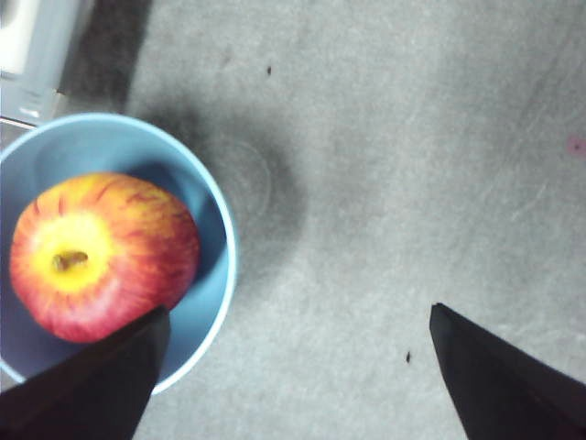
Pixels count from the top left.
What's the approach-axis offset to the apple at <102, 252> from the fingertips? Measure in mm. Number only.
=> 38
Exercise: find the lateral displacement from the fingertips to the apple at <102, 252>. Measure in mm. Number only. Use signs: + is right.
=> -76
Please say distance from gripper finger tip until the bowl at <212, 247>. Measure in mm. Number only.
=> 101
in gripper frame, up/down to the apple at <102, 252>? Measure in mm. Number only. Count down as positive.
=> -3
